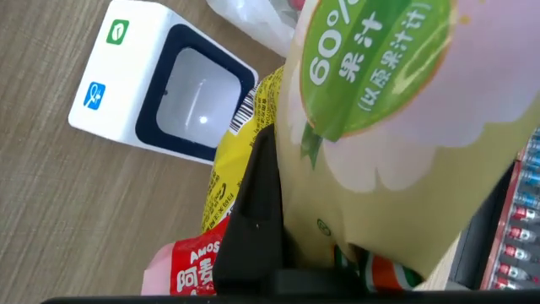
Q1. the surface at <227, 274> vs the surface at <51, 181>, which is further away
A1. surface at <51, 181>

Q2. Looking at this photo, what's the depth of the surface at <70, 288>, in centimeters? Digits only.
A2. 22.2

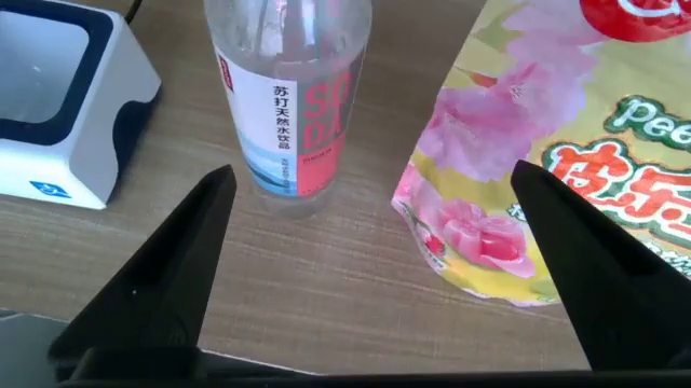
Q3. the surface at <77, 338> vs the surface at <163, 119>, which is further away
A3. surface at <163, 119>

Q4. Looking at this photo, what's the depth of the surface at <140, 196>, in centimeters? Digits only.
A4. 23.1

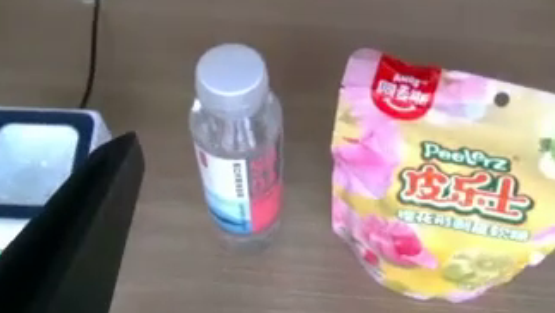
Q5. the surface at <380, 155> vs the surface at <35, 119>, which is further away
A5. surface at <35, 119>

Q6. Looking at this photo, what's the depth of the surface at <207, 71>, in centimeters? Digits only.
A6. 29.2

